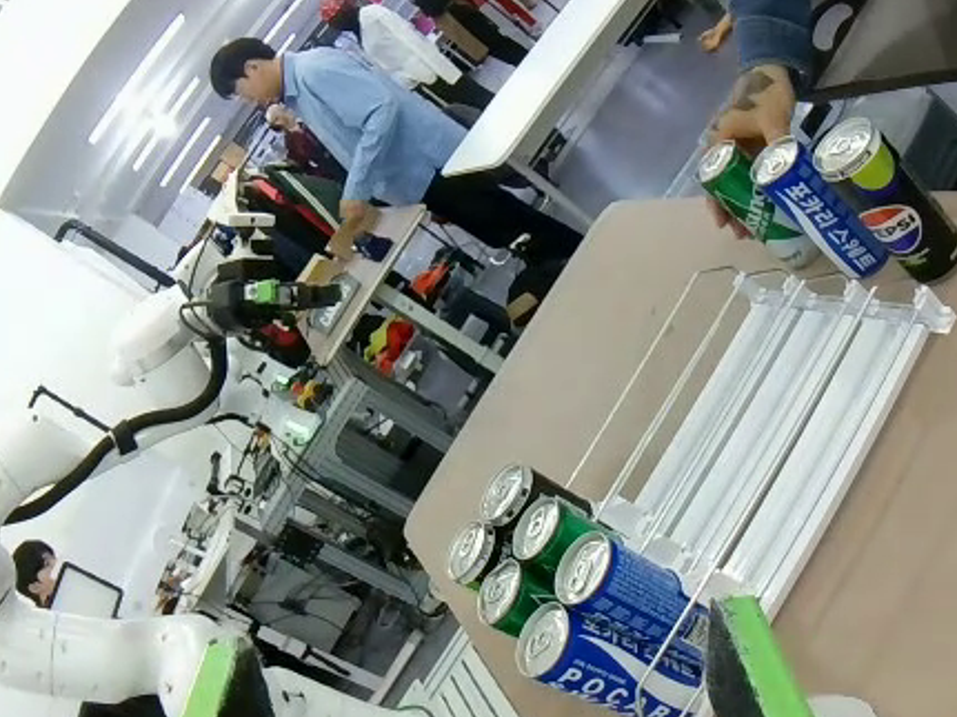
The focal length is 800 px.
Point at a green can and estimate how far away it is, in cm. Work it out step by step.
Position in the image: (509, 596)
Edge pixels: (485, 623), (528, 580)
Size in the image = sqrt((528 - 485)**2 + (623 - 580)**2) = 61 px
Actual size ~ 4.6 cm
Depth = focal length * actual size / size in the image = 800 * 4.6 / 61 = 60.3 cm
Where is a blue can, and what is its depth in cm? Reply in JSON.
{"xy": [578, 655], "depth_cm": 49.7}
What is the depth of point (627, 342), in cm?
93.4
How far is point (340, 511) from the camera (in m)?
2.95
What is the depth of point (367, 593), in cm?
338.9
